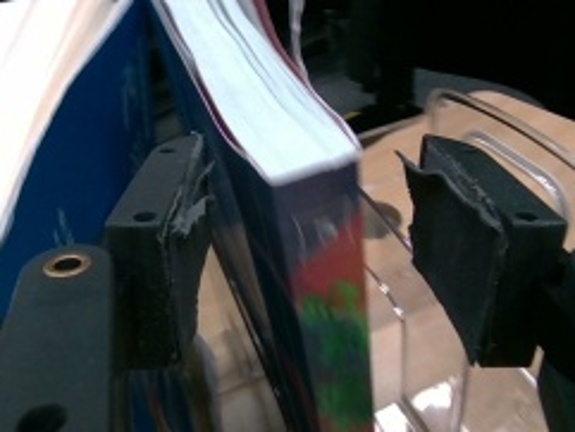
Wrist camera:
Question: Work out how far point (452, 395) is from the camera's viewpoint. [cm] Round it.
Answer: 31

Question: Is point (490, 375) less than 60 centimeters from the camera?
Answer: yes

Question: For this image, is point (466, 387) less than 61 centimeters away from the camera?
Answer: yes

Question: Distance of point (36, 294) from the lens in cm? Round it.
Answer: 7

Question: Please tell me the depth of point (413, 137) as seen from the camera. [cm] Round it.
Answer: 52

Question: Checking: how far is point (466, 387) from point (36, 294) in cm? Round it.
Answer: 28

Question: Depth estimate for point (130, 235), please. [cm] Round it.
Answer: 8

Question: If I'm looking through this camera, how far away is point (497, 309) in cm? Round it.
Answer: 8

